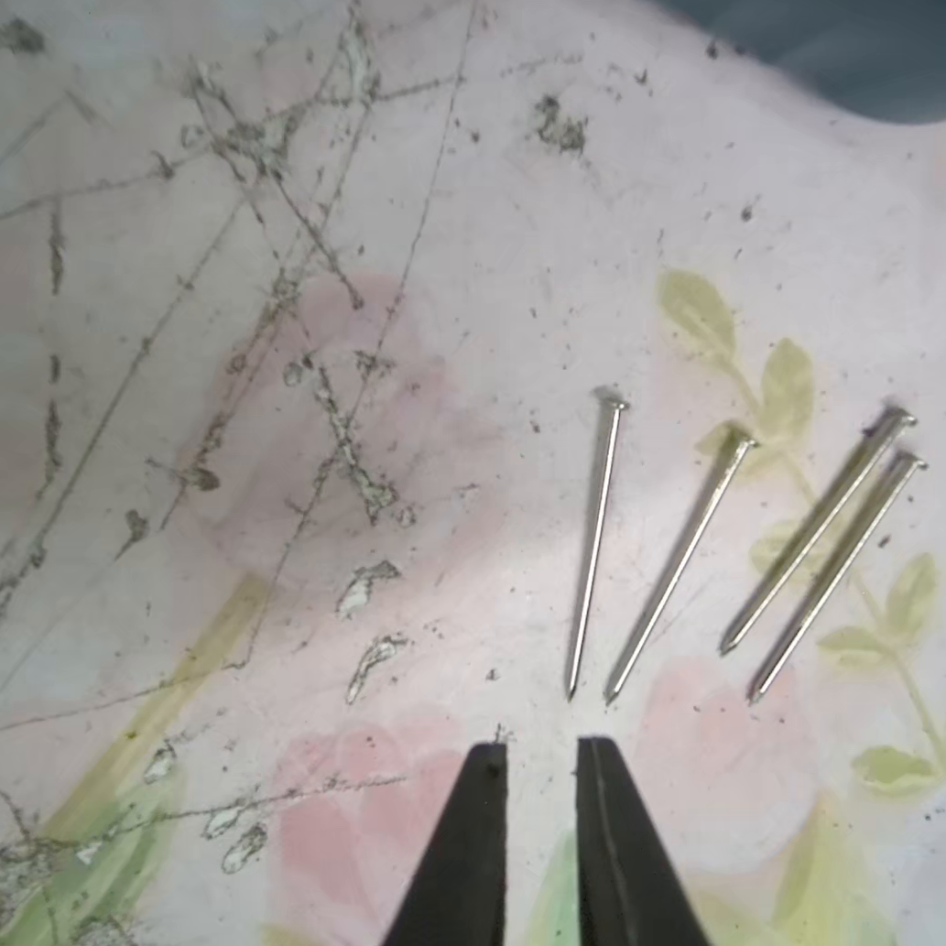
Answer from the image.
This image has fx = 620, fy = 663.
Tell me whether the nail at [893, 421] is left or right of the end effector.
Easy: right.
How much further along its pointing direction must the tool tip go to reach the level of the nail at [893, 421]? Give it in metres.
Close to 0.079 metres.
